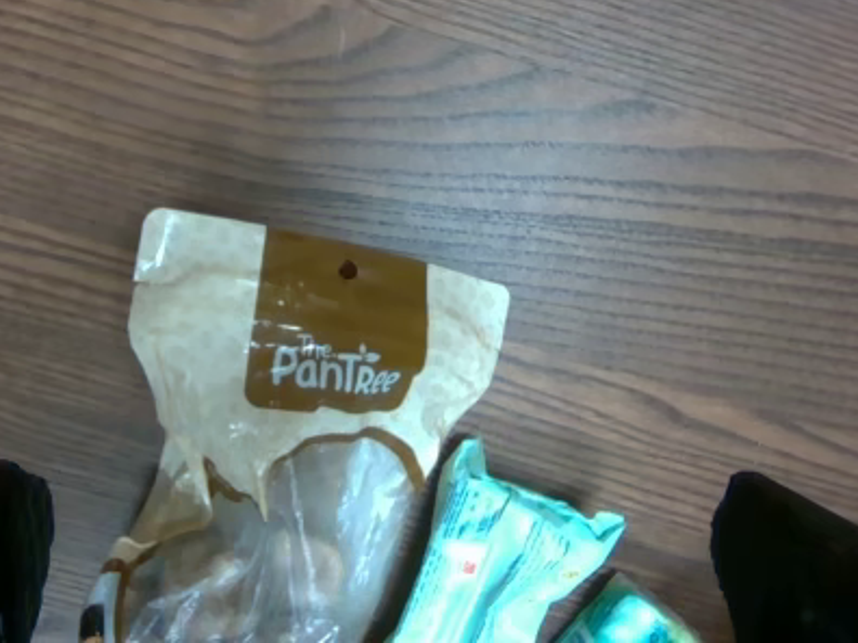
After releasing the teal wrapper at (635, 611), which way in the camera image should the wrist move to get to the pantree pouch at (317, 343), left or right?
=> left
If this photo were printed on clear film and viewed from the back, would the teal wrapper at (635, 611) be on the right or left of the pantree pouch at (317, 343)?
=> left
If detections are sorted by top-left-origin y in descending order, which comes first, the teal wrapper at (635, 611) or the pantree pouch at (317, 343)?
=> the teal wrapper
